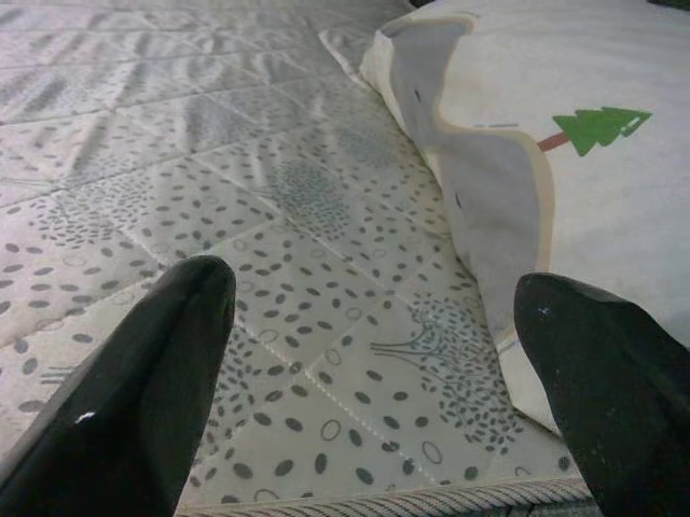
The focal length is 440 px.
range the point at (x=449, y=194) to the point at (x=76, y=92) (centimeters) ... 35.0
the point at (x=154, y=289) camera distance (centimeters) ... 8.1
viewer distance to the point at (x=35, y=83) (centimeters) ... 39.2
the point at (x=449, y=194) depth (from camera) (centimeters) ... 36.9
the point at (x=76, y=92) camera distance (centimeters) ... 39.8
dist the point at (x=154, y=289) to the point at (x=38, y=130) (centimeters) ... 34.4
